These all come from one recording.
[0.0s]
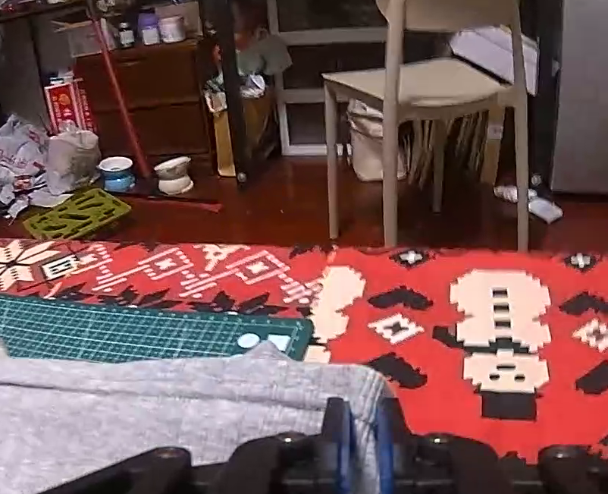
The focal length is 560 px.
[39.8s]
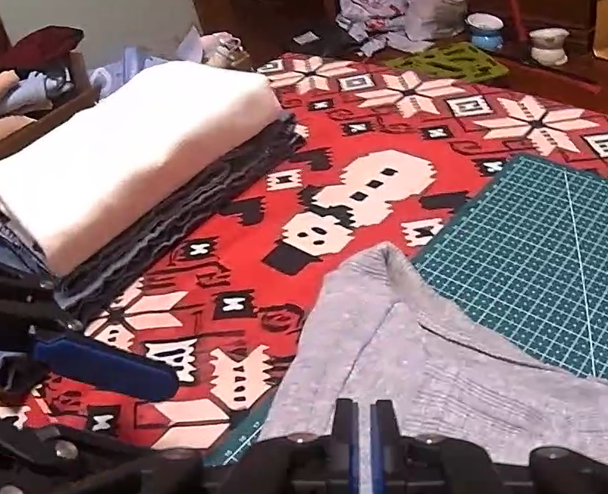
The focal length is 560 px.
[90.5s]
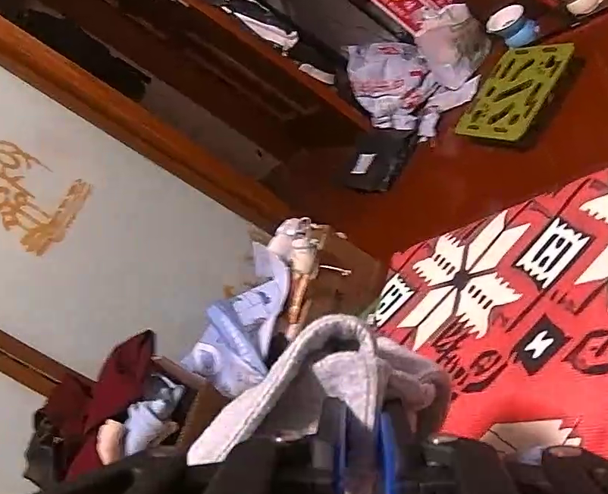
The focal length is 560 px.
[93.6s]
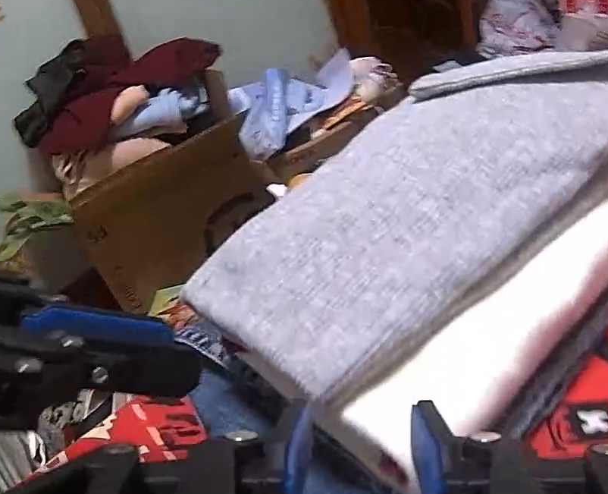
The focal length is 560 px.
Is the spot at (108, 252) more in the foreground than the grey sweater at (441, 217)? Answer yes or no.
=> No.
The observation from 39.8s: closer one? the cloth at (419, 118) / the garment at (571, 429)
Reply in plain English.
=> The garment is closer.
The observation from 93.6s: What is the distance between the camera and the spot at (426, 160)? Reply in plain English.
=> Around 22.3 centimeters.
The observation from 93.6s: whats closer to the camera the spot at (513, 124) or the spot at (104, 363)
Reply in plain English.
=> Going with the spot at (104, 363).
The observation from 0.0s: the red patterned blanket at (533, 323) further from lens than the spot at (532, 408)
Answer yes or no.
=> Yes.
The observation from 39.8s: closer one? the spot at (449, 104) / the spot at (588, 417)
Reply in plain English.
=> The closer one is the spot at (588, 417).
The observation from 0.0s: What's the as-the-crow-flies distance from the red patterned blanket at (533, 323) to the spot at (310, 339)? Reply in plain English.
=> 11.0 centimeters or so.
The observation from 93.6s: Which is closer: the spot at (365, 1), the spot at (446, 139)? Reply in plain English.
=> Looks like the spot at (446, 139).
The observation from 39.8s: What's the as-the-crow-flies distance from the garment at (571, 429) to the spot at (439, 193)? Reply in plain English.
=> Roughly 20.7 centimeters.
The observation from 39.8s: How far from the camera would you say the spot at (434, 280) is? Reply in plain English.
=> I'd say 31.2 centimeters.
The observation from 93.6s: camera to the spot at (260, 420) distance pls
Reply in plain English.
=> Approximately 24.0 centimeters.
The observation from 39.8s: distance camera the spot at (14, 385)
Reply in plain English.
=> It's 30.9 centimeters away.
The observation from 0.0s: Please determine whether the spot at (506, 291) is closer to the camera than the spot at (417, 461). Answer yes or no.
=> No.
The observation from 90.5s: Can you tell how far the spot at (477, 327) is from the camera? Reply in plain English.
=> I'd estimate 23.4 centimeters.
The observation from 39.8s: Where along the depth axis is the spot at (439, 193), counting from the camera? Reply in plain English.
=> 37.7 centimeters or so.
